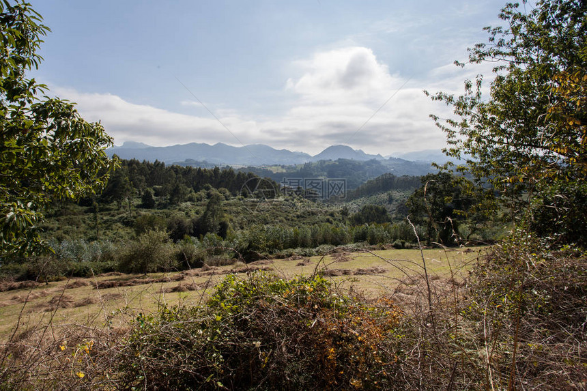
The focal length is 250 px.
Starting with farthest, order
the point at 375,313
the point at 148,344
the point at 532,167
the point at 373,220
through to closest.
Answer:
the point at 373,220
the point at 532,167
the point at 375,313
the point at 148,344

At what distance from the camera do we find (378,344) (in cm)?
235

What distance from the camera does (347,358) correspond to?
7.50 feet

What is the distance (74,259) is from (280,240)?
2298 cm

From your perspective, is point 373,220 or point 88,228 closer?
point 88,228

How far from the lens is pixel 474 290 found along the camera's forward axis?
4.15 meters

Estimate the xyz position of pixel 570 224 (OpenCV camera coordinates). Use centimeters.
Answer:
(545, 56, 502)

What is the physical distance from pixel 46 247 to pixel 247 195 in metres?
75.6

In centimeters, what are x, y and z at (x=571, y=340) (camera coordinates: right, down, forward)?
(271, 141, 248)

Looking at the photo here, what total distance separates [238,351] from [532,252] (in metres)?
5.07

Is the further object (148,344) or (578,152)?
(578,152)

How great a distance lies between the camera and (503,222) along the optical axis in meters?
8.80

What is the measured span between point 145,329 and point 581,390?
11.2 feet

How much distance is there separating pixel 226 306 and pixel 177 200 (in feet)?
241

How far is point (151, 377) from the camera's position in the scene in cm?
219

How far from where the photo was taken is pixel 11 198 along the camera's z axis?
11.4 ft

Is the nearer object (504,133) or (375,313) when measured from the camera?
(375,313)

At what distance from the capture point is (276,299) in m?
2.47

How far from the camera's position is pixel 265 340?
2.41 metres

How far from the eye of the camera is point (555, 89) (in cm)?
448

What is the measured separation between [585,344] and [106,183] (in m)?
6.95

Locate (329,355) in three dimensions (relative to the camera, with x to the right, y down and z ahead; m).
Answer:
(0.30, 1.36, 2.17)

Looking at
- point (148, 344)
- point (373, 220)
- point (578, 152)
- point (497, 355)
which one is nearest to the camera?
point (497, 355)
